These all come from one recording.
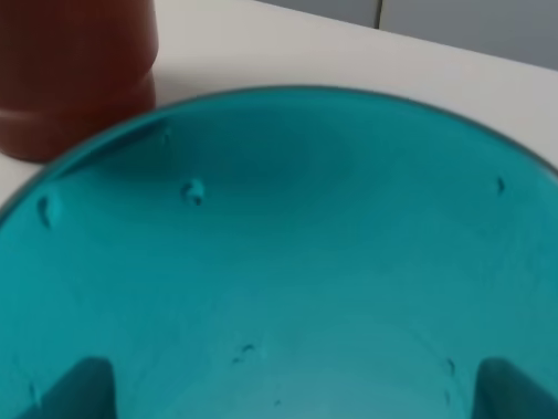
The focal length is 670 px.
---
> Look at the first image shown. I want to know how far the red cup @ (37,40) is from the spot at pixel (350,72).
13.5 centimetres
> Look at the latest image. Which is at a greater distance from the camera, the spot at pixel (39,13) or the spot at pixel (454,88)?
The spot at pixel (454,88)
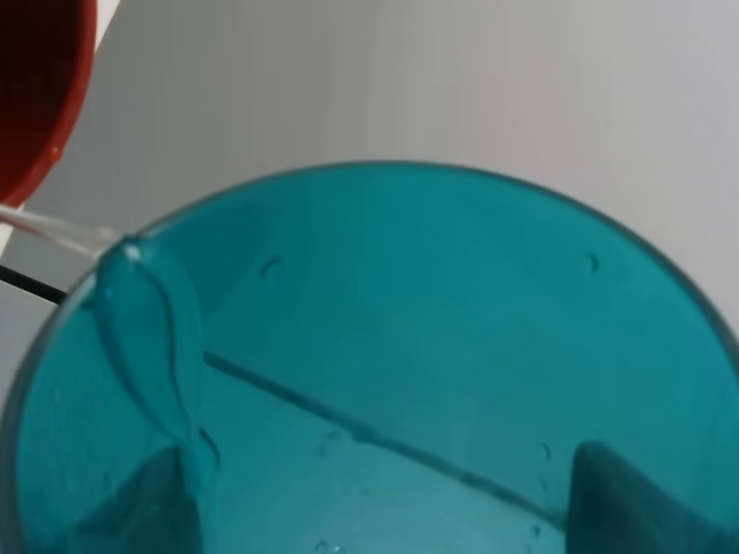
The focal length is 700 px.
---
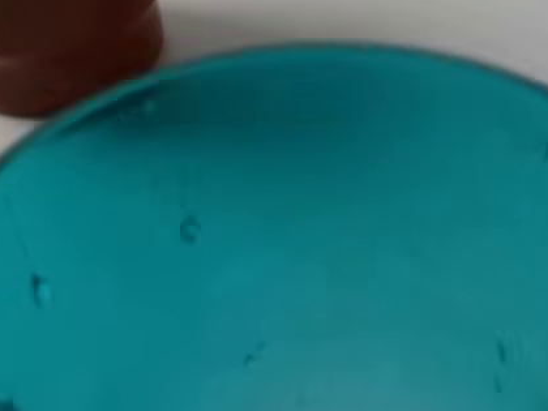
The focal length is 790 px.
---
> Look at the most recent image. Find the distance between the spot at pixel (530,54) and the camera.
24.6 centimetres
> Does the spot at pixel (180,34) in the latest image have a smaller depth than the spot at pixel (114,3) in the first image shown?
No
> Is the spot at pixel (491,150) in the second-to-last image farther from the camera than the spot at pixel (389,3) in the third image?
Yes
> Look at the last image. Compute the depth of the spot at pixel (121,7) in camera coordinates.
22.3 centimetres
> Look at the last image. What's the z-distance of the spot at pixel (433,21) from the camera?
25.9 centimetres
